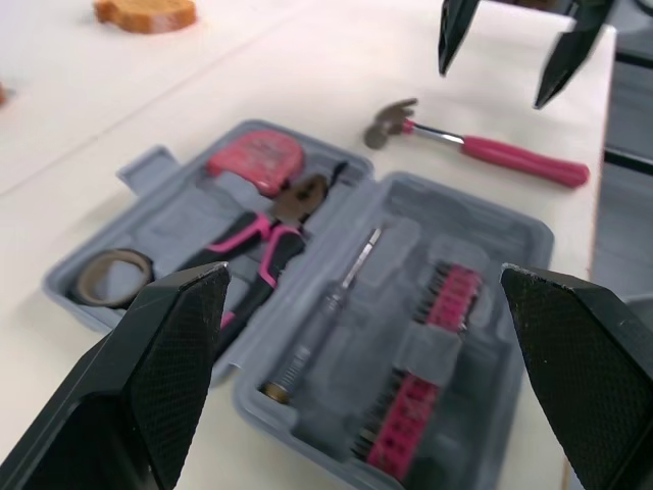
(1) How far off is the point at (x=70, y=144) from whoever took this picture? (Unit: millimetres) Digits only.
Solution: 321
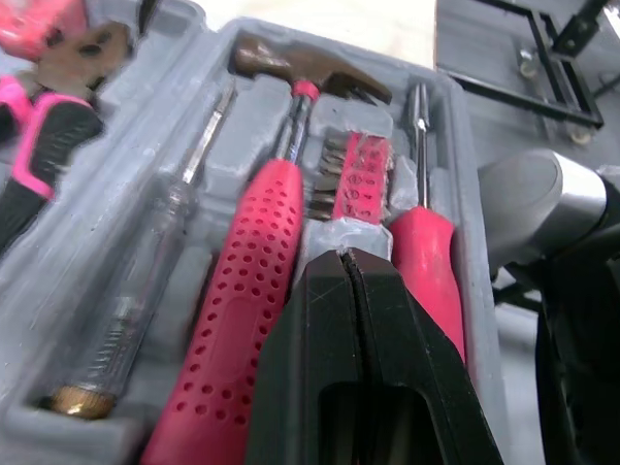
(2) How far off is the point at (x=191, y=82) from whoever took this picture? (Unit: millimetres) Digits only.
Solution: 157
